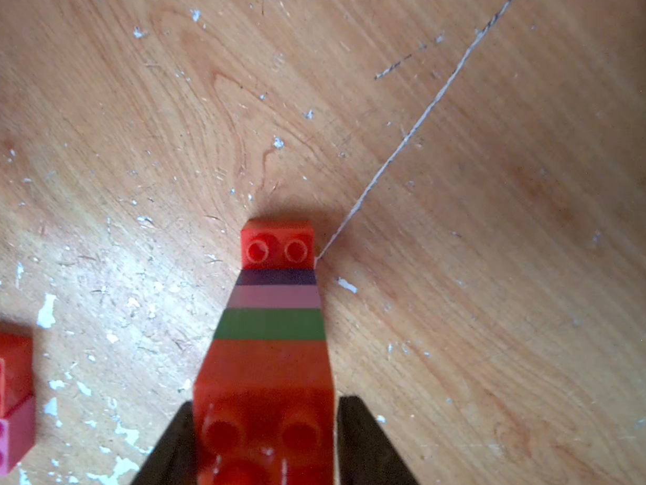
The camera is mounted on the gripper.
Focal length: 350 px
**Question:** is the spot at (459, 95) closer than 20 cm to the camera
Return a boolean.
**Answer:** True

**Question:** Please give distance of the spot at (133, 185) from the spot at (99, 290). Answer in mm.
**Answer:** Looks like 57 mm.

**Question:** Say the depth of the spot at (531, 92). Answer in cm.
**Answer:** Somewhere near 16.4 cm.

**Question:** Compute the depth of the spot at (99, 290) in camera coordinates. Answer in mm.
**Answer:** About 172 mm from the camera.

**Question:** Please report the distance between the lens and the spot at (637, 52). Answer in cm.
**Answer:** That's 16.4 cm.

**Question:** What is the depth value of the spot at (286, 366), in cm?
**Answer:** That's 8.9 cm.

